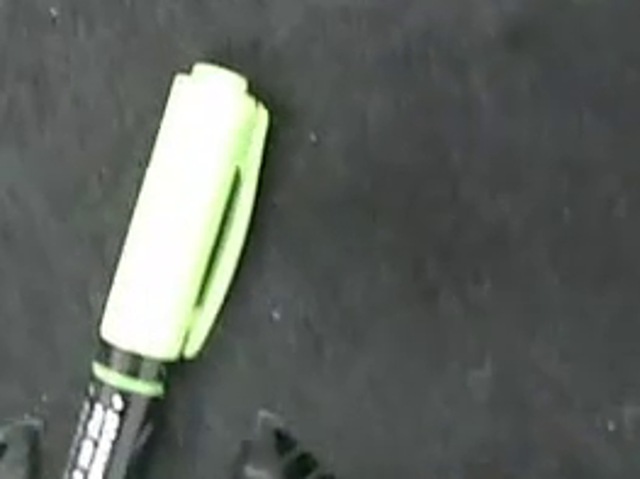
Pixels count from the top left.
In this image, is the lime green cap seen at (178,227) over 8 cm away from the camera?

yes

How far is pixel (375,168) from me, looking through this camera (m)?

The depth is 0.162 m.

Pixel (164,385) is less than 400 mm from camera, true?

yes

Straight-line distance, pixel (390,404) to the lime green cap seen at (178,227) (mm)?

About 40 mm, straight-line.

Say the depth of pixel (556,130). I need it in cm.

Its depth is about 16.1 cm.

